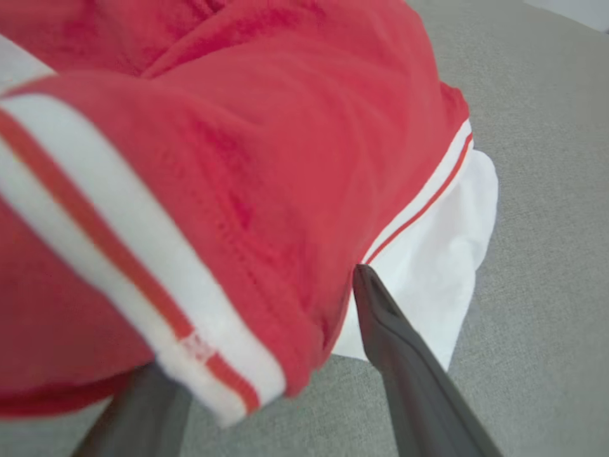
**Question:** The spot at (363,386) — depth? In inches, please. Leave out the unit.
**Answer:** 5.2

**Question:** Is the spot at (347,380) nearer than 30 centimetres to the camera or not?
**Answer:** Yes

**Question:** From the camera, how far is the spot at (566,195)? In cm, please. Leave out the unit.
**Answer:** 22.8

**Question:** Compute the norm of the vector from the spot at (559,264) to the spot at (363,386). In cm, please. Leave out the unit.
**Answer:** 16.3

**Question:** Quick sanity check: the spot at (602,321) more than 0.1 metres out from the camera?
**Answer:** Yes

